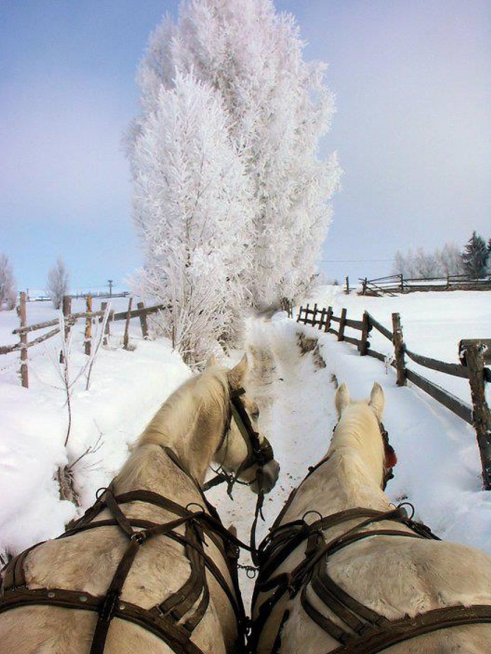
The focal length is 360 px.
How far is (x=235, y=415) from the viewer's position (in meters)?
2.28

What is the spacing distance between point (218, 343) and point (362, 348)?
12.9ft

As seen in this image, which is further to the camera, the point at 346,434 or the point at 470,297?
the point at 470,297

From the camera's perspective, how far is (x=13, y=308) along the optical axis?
27.8 metres

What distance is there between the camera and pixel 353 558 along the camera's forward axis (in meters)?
1.12

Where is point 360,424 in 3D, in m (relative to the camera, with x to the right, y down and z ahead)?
(0.63, 0.54, 1.97)

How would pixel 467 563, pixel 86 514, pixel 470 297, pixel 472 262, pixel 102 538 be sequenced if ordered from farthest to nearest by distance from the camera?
pixel 472 262, pixel 470 297, pixel 86 514, pixel 102 538, pixel 467 563

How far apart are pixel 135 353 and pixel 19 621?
22.2 feet

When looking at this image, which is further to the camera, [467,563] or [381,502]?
[381,502]

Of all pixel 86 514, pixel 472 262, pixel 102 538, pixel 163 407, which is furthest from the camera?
pixel 472 262

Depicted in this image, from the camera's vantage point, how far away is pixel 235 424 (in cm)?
230

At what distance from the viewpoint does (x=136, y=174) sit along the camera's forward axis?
1287cm

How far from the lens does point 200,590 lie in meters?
1.14

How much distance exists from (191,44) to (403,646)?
15.9 m

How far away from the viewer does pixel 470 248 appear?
4342 cm

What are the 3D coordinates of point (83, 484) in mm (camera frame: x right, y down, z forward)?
(-1629, 1592, 3616)

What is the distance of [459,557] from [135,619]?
0.86 meters

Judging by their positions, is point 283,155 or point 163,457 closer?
point 163,457

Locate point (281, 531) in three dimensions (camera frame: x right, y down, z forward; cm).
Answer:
(17, 96, 168)

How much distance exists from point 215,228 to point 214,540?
801 centimetres

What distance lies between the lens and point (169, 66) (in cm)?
1337

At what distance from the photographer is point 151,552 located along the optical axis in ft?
3.86

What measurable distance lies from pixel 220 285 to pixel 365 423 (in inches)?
288
